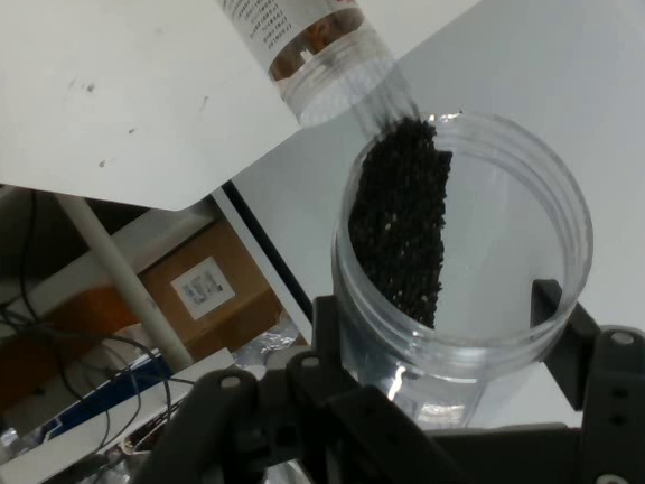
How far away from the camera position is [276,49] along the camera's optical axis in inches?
14.00

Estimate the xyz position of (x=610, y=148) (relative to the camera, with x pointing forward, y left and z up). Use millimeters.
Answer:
(985, -419, 136)

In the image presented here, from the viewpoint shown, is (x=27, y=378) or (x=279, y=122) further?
(x=27, y=378)

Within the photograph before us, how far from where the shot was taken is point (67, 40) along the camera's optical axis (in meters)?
0.395

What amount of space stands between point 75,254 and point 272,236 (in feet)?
1.417

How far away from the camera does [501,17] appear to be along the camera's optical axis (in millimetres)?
993

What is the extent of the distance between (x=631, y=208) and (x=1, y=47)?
884mm

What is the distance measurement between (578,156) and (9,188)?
993 mm

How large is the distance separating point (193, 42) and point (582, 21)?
2.246ft

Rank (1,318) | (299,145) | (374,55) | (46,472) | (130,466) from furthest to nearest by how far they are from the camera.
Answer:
(130,466)
(1,318)
(299,145)
(46,472)
(374,55)

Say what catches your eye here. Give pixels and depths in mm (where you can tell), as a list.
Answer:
- granules (401,222)
- spice jar (292,27): 349 mm

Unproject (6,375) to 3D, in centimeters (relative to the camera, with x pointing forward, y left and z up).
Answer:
(128.4, 58.9, -25.0)

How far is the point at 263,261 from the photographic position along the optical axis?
117.7 cm

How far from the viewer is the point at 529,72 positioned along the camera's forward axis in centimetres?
99.9

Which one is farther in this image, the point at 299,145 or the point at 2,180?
the point at 299,145

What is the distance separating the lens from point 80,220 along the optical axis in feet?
3.949

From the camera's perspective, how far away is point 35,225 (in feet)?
4.342

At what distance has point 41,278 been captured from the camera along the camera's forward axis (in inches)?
54.17
